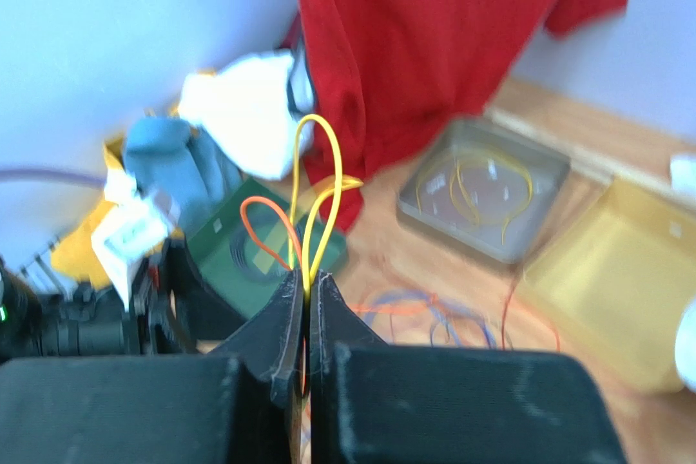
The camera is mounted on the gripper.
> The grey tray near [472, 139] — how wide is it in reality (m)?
Somewhere near 0.194 m.
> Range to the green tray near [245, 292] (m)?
Estimated at 0.626 m.
